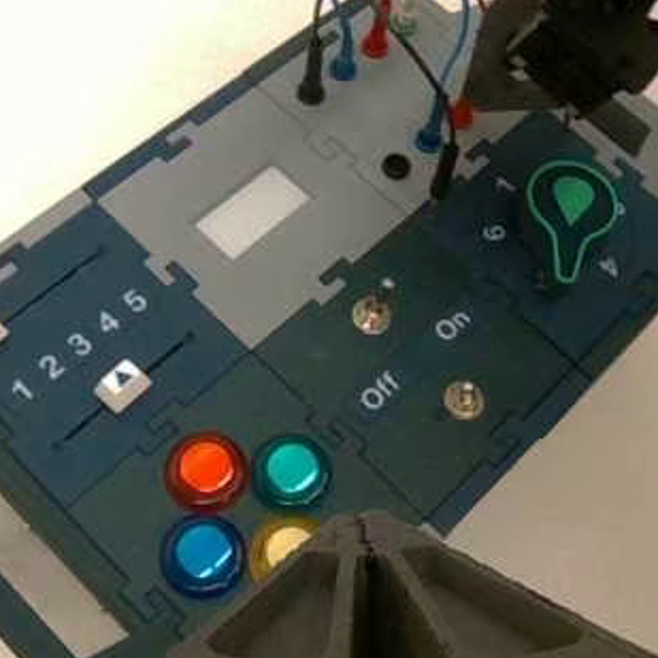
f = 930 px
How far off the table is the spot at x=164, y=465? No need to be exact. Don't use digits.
eighty-five millimetres
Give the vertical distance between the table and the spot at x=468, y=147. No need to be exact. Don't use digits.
eighty-five millimetres
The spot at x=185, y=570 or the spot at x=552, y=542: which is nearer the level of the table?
the spot at x=552, y=542
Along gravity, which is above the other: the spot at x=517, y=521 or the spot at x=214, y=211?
the spot at x=214, y=211
